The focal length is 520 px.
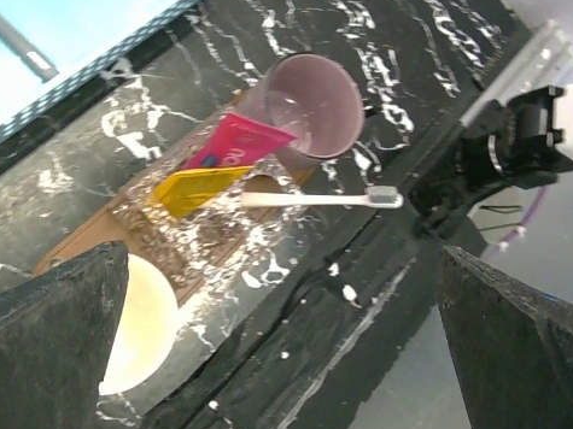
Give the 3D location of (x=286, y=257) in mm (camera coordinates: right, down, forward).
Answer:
(0, 40, 502)

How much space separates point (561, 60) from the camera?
0.73 m

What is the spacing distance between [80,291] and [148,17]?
1.063 feet

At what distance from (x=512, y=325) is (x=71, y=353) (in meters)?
0.09

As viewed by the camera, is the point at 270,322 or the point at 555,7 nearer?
the point at 270,322

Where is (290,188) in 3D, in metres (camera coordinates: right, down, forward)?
(0.003, -0.020, 0.391)

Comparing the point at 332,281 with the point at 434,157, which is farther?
the point at 434,157

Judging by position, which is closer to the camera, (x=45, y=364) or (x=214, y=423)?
(x=45, y=364)

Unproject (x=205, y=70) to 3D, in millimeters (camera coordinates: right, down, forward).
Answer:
(-77, -138, 492)

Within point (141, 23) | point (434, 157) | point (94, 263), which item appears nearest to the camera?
point (94, 263)

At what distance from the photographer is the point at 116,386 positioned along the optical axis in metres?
0.30

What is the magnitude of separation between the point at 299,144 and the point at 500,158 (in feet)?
0.69

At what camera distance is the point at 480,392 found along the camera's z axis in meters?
0.12

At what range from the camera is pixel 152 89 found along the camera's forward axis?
1.530 feet

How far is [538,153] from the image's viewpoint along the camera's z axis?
0.48m

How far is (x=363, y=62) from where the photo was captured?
1.896ft

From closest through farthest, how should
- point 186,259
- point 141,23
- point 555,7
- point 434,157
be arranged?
1. point 186,259
2. point 141,23
3. point 434,157
4. point 555,7

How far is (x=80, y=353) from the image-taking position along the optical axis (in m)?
0.12

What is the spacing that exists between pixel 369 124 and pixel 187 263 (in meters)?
0.30

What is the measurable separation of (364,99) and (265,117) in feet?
0.70

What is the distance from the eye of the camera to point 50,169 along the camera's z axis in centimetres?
42.0

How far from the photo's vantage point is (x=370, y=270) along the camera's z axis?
0.55 m

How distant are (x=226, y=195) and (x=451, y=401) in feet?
1.18
